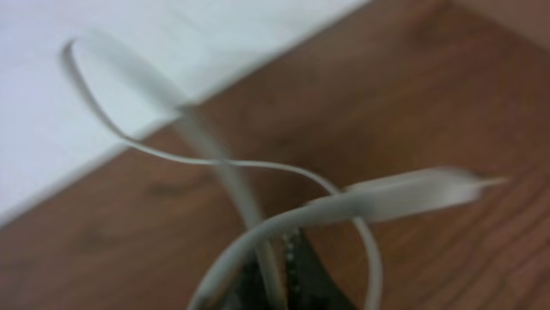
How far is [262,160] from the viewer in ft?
0.92

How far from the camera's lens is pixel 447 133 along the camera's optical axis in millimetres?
253

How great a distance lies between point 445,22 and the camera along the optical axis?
12.52 inches

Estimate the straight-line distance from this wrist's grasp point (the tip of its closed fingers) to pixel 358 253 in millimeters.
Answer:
150

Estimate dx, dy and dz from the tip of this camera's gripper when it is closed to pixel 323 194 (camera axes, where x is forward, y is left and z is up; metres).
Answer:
(0.155, -0.046, -0.001)

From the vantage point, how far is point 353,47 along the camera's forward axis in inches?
12.92

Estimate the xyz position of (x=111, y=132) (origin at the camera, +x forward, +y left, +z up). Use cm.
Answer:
(29.6, 17.2, 2.3)

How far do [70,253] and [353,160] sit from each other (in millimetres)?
289

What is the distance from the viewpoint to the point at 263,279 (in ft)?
0.23

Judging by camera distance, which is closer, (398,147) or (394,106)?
(398,147)

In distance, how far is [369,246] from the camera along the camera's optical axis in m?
0.22

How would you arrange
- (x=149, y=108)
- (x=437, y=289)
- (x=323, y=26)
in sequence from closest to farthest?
(x=437, y=289)
(x=149, y=108)
(x=323, y=26)

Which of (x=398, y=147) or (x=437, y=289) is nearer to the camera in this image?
(x=437, y=289)

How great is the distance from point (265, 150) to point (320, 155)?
0.06m

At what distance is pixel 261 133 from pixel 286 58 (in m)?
0.11

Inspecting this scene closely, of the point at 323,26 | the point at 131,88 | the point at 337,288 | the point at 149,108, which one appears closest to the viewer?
the point at 337,288

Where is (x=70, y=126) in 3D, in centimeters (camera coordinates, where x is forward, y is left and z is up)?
(26.8, 19.6, 2.7)

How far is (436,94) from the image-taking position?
275 millimetres

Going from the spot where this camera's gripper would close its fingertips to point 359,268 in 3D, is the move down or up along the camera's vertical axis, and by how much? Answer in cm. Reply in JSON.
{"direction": "down", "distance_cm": 5.4}

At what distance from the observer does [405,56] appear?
0.31 m

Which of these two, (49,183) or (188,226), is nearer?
(188,226)

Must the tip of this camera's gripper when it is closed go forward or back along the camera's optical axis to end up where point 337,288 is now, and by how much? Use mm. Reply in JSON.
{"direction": "back", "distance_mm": 33}

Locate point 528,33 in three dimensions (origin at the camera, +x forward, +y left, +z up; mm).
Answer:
(275, -254, 119)

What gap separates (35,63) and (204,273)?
8.53 inches

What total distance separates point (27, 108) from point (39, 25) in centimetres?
7.6

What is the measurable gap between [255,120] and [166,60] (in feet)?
0.35

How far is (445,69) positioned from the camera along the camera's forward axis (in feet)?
0.94
